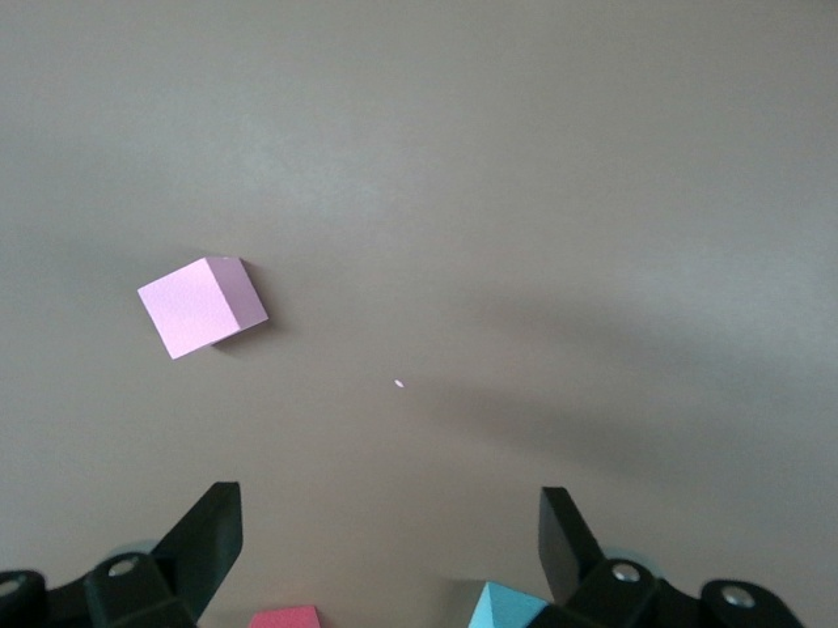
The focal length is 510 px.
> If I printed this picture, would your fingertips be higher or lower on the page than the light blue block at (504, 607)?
higher
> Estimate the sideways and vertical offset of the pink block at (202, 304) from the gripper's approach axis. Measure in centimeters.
15.6 cm to the left and 5.5 cm up
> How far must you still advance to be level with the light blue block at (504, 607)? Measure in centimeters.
25.4 cm
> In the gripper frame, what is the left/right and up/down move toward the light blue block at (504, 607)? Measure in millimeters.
81 mm to the right and 210 mm down
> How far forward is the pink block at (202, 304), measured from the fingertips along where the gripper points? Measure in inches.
8.7 in
